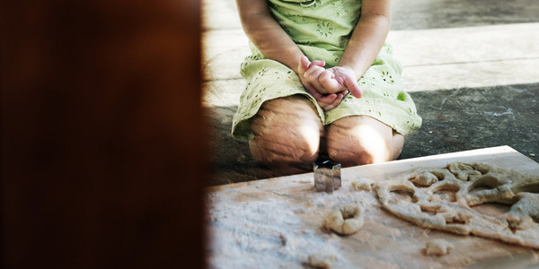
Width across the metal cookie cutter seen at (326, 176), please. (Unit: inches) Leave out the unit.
1.3
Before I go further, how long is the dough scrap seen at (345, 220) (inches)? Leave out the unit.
1.9
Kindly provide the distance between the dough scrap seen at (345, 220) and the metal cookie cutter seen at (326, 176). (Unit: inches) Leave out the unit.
3.4
